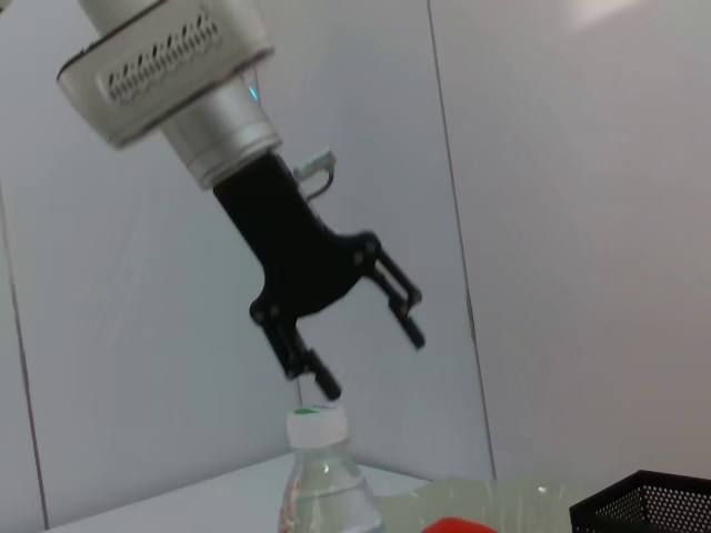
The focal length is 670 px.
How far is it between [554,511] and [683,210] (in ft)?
0.837

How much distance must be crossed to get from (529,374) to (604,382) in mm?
81

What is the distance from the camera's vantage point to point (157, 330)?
890 millimetres

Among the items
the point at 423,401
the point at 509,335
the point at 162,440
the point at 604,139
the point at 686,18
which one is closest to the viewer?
the point at 686,18

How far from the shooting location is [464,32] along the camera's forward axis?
65.8cm

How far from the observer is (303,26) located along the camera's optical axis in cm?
88.3

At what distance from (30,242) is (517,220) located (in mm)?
570

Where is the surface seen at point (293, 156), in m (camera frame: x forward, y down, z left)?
(0.936, -0.156, 0.096)

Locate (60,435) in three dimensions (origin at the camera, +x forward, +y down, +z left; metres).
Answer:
(0.816, 0.202, 0.363)

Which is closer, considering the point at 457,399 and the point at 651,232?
the point at 651,232

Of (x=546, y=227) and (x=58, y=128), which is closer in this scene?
(x=546, y=227)

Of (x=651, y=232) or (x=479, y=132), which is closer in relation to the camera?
(x=651, y=232)

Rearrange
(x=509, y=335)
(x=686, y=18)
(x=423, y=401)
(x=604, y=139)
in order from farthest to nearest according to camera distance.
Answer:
1. (x=423, y=401)
2. (x=509, y=335)
3. (x=604, y=139)
4. (x=686, y=18)

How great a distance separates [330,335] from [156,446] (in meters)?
0.267

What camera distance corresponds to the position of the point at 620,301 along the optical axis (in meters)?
0.553

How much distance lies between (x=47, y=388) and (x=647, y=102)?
28.14 inches

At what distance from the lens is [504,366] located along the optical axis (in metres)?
0.663

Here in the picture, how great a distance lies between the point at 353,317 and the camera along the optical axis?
0.864m

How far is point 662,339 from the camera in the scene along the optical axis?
52.8 centimetres

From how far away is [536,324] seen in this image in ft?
2.052

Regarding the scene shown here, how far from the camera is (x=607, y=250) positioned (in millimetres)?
558

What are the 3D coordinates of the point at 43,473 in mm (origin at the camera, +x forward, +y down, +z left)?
(802, 243, 377)

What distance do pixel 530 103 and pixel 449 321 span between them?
0.241 metres
